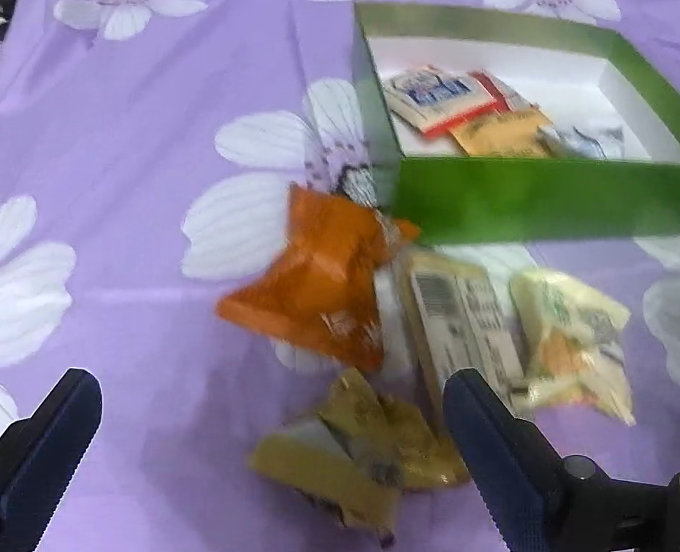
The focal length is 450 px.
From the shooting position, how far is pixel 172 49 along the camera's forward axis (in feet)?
1.25

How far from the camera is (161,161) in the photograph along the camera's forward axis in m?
0.29

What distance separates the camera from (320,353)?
219 mm

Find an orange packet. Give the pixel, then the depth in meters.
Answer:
(322, 285), 0.198 meters

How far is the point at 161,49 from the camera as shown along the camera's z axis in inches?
15.04

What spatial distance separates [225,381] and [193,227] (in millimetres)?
103

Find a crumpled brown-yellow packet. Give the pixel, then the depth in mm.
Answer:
(351, 450), 151 mm

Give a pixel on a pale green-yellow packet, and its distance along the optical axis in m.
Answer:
[574, 344], 0.188 m

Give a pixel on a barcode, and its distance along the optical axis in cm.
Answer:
(468, 333), 20.2 cm

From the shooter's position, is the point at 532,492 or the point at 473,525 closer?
the point at 532,492

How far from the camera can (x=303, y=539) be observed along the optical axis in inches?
6.57

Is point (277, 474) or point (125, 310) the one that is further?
point (125, 310)

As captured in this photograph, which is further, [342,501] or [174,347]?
[174,347]

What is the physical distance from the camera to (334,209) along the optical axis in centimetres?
21.5

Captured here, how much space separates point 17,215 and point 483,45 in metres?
0.40

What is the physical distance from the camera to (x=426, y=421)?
0.20 m

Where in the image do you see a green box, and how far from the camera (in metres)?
[556, 190], 0.229 metres

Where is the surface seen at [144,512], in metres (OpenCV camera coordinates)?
(-0.082, 0.107, 0.166)

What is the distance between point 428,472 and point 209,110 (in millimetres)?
296

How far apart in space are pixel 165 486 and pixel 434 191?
191 mm

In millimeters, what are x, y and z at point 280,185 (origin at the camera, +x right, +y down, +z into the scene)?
(-38, -58, 286)

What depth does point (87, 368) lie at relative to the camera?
0.20 metres
